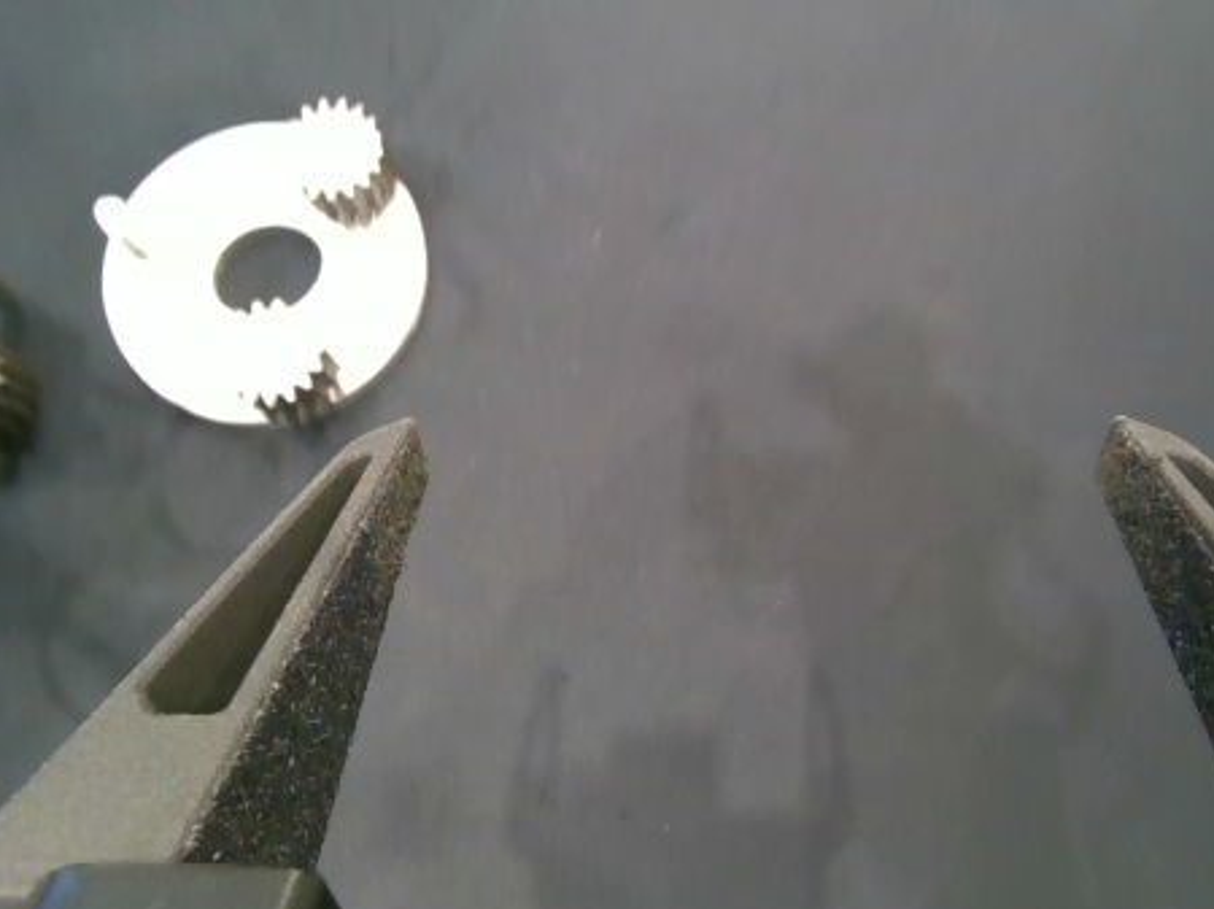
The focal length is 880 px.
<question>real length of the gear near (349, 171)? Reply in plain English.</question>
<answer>Taking its longest dimension, the gear near (349, 171) measures about 2.0 in.</answer>
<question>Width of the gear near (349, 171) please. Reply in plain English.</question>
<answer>The real-world width of the gear near (349, 171) is close to 1.3 in.</answer>
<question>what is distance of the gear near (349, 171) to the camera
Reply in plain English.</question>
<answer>The gear near (349, 171) has a depth from the camera of 14.3 in.</answer>
